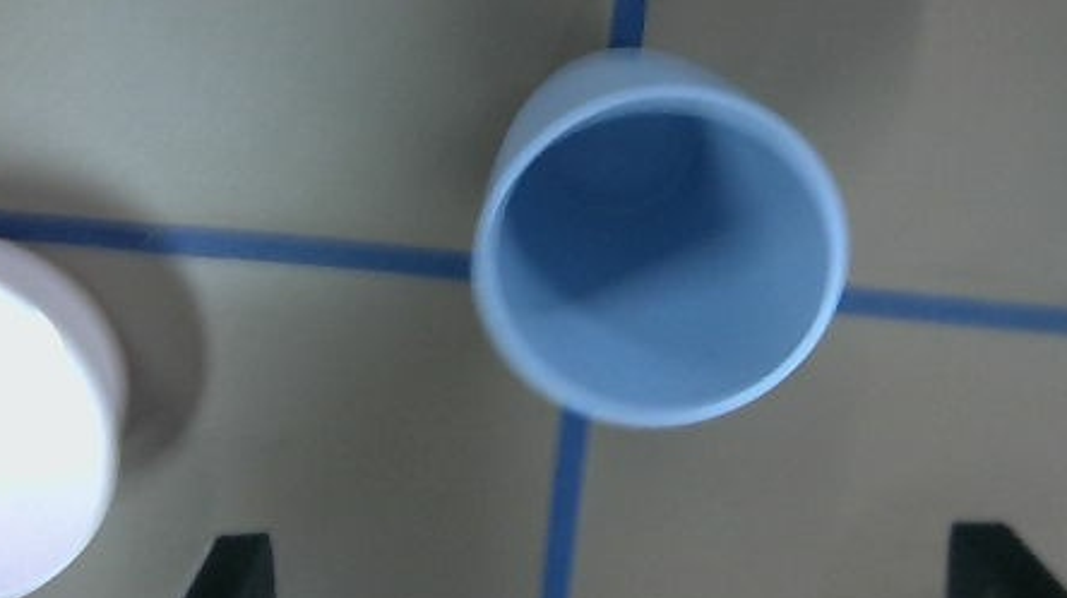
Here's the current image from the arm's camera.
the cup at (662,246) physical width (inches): 3.2
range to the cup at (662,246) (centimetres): 32.4
